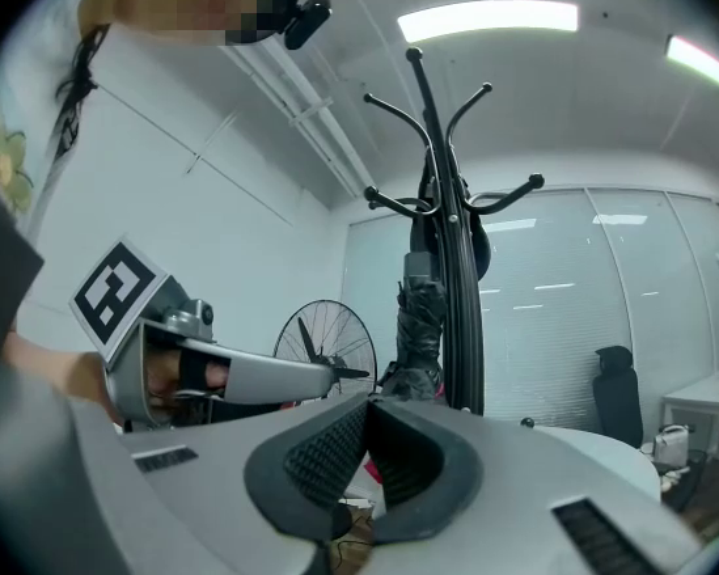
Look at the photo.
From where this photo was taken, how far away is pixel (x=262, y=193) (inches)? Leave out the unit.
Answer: 56.7
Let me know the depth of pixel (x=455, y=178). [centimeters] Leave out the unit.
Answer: 28.9
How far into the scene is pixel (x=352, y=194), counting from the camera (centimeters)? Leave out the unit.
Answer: 206.7
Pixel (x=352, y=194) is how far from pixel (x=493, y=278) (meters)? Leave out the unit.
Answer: 1.626
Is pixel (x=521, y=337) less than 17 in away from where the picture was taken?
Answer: No.
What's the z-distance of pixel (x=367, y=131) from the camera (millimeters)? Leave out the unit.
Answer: 1848
